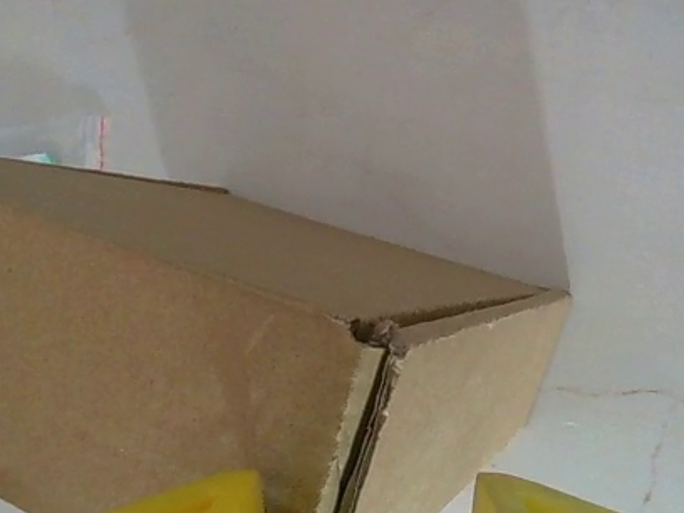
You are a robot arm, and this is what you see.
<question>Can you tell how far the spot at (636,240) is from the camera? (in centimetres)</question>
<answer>Somewhere near 21.0 centimetres.</answer>
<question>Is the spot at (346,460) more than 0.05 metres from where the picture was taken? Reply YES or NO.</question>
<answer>YES</answer>
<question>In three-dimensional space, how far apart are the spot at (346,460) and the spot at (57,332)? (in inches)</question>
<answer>Looks like 2.2 inches.</answer>
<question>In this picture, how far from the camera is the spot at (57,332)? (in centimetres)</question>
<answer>It's about 11.3 centimetres away.</answer>
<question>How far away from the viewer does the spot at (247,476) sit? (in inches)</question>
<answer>Close to 3.5 inches.</answer>
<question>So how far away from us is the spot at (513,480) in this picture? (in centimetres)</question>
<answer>8.7 centimetres from the camera.</answer>
